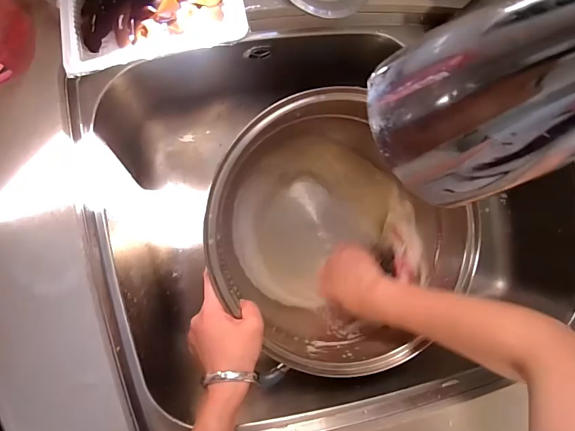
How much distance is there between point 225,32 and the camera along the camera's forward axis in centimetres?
30.9

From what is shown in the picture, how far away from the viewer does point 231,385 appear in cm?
35.3

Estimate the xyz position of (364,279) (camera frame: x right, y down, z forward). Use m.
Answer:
(0.090, 0.073, 0.472)

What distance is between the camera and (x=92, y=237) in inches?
14.04

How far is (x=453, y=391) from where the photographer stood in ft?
1.34

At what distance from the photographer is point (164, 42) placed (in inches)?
12.08

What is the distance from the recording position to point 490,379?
1.358ft

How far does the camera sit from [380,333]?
21.03 inches

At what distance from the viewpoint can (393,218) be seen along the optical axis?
22.31 inches

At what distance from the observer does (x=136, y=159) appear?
496mm
